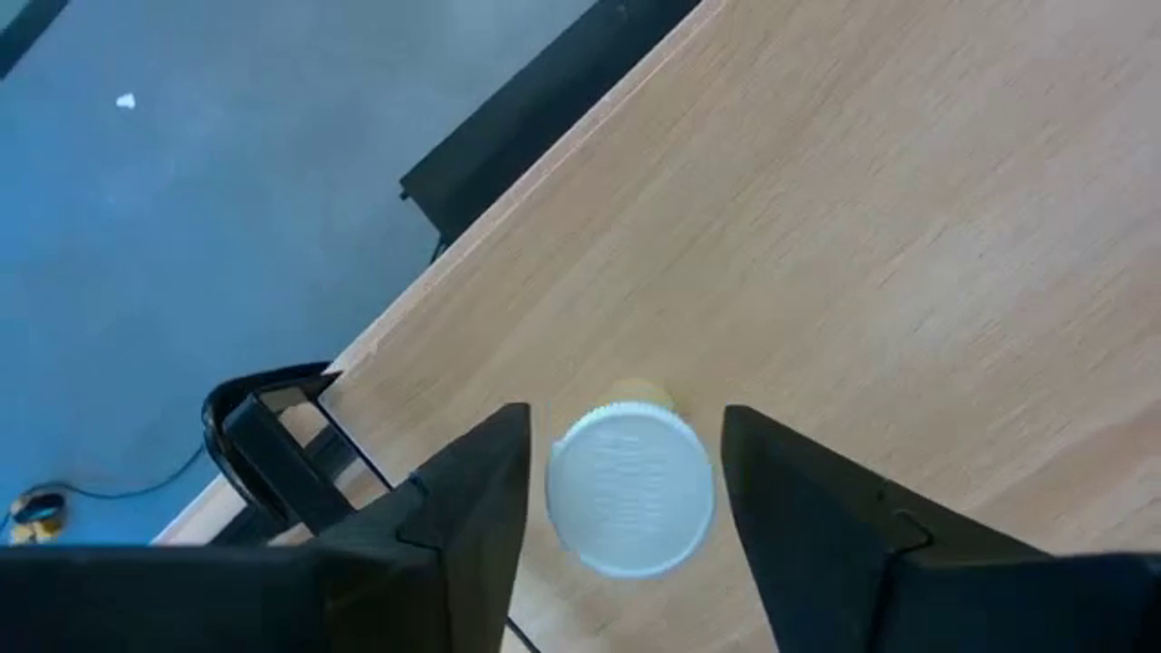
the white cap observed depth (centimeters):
9.1
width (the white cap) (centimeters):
2.6
